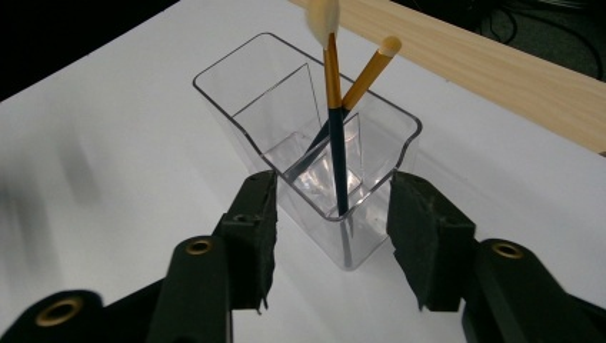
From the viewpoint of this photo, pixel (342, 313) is 8in away.
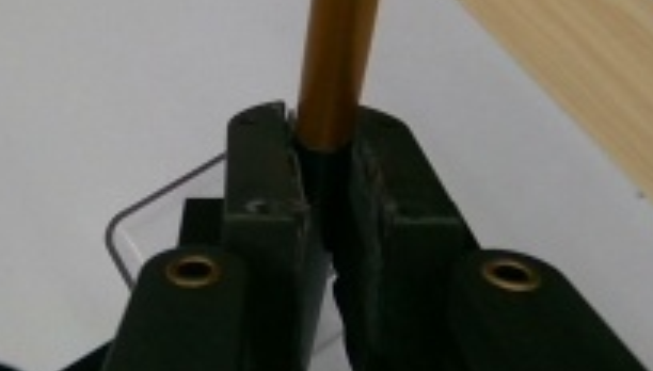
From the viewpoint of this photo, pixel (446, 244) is 3in away.
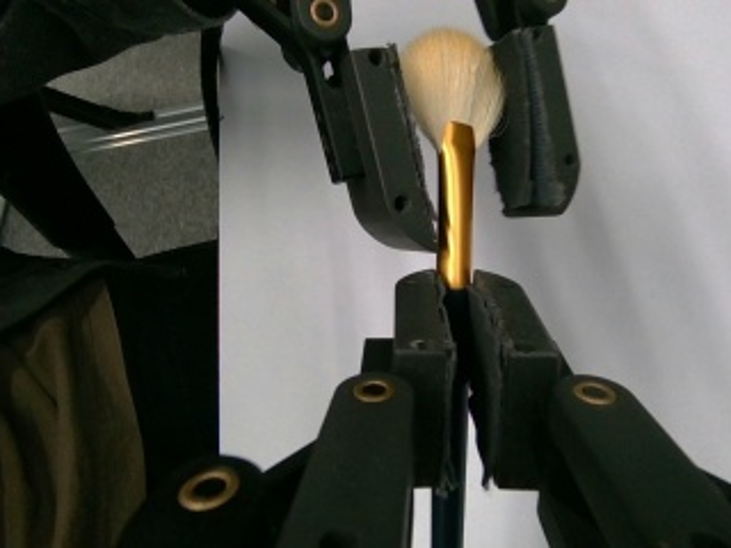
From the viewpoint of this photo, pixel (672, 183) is 8in away.
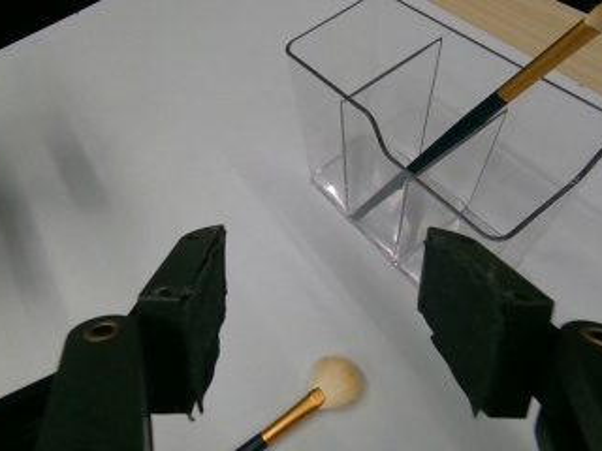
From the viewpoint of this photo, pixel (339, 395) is 8in away.
